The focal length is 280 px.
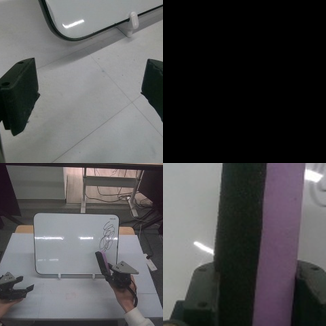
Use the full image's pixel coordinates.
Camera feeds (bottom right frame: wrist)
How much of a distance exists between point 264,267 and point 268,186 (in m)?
0.03

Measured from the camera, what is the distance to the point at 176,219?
0.21 meters

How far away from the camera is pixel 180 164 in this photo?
0.22 metres

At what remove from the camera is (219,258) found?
9.4cm

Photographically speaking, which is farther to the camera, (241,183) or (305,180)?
(305,180)

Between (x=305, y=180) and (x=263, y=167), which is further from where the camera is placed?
(x=305, y=180)

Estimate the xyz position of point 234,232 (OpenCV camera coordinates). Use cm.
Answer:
(-0.3, -0.4, 9.5)

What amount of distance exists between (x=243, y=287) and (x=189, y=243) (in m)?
0.12

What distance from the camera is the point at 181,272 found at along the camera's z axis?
0.20m

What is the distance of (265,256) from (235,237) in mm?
12

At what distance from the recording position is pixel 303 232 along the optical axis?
7.17 inches

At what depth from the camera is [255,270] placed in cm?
9.4

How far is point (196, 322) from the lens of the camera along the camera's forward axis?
72 mm

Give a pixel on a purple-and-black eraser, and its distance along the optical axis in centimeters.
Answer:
[258, 258], 9.4 centimeters

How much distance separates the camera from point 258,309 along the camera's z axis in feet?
0.30

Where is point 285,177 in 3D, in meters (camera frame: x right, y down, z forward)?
(0.013, -0.022, 0.096)

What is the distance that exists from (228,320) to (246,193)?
43mm
